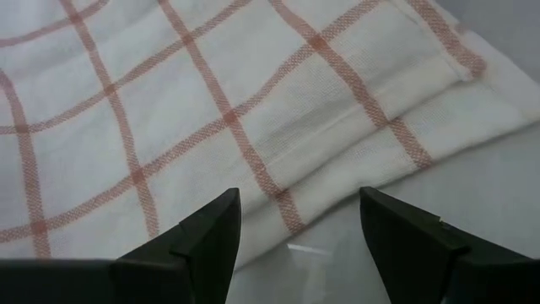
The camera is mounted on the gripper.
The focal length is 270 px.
How far off is the cloth @ (177, 100) from the fingertips in each gripper direction? Answer in a sentence. Relative to the gripper's fingertips, the cloth @ (177, 100) is positioned 6.6 centimeters left, 3.1 centimeters up and 6.4 centimeters forward.
